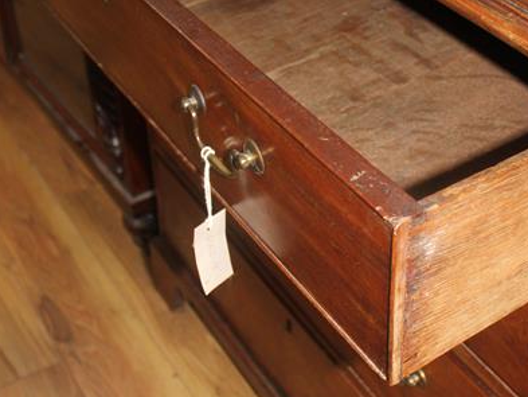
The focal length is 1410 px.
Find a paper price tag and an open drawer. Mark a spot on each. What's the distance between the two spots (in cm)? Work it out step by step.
Paper price tag: pixel (212, 252), depth ≈ 106.6 cm
Open drawer: pixel (308, 88), depth ≈ 111.9 cm
Gap across the image ≈ 14.8 cm
Depth gap = 111.9 - 106.6 = 5.3 cm
Straight-line distance = √(gap across the image² + depth gap²) = √(14.8² + 5.3²) = 15.7 cm
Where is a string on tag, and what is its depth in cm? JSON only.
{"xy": [206, 182], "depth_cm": 103.0}
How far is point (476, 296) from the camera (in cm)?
88.8
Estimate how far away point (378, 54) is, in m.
1.159
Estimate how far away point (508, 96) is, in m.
1.093
